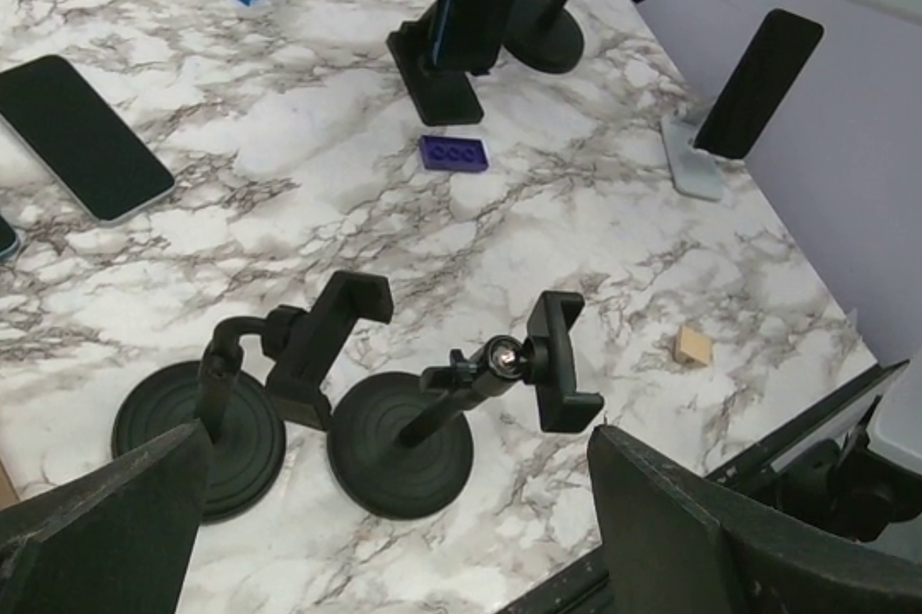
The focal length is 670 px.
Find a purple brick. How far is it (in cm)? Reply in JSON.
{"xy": [443, 153], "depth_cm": 63.0}
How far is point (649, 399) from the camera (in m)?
0.615
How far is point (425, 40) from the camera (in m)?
0.659
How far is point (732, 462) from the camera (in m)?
0.622
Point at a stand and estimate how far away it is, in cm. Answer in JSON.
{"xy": [401, 435], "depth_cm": 48.8}
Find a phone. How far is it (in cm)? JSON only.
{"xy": [43, 100], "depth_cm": 50.5}
